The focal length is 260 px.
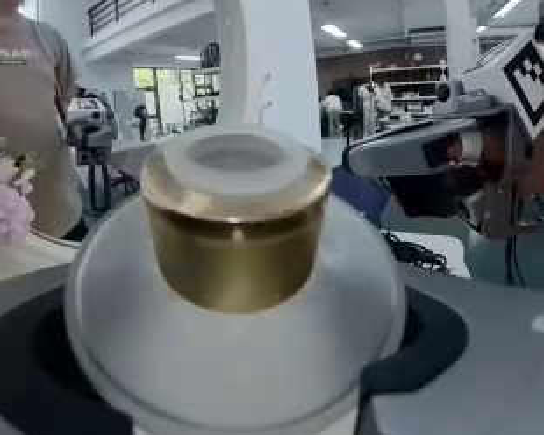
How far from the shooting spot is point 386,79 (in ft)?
15.656

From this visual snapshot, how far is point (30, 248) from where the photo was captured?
0.622 feet

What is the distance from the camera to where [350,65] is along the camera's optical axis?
4.731 m

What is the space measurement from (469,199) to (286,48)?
0.603 meters

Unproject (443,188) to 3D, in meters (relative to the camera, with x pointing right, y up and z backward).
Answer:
(0.152, 0.018, -0.224)

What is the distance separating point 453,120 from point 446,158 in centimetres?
4.3

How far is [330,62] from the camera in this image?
4.710m

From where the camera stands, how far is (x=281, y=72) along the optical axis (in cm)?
58.4

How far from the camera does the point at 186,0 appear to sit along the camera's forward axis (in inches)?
107.71

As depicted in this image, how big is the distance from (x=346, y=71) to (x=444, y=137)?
5.585m

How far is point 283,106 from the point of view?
0.612 meters

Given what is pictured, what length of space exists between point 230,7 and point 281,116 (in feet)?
0.931

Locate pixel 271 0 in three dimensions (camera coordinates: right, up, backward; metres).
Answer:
(0.016, 0.504, -0.489)

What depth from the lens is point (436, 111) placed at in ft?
0.761
